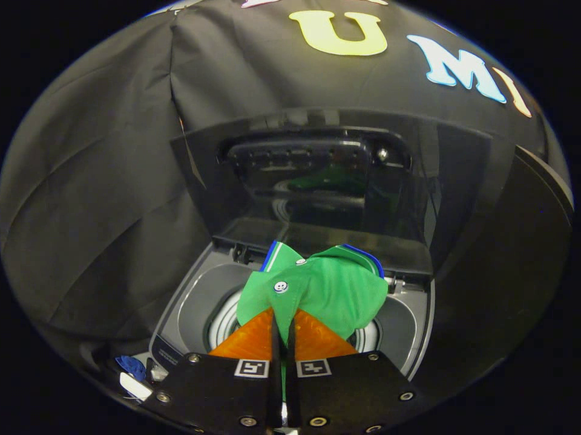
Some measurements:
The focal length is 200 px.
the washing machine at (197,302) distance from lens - 28.2 cm.
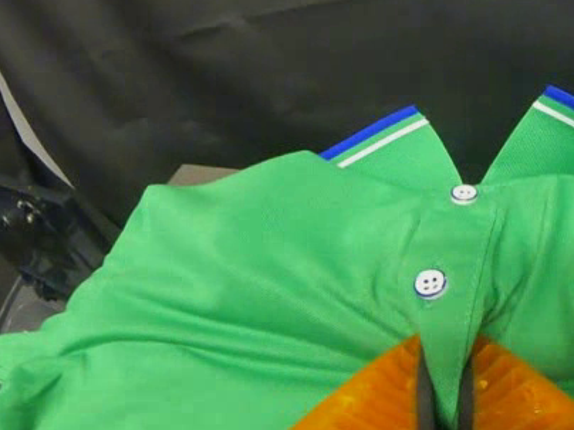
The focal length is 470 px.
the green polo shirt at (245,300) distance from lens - 18.1 cm.
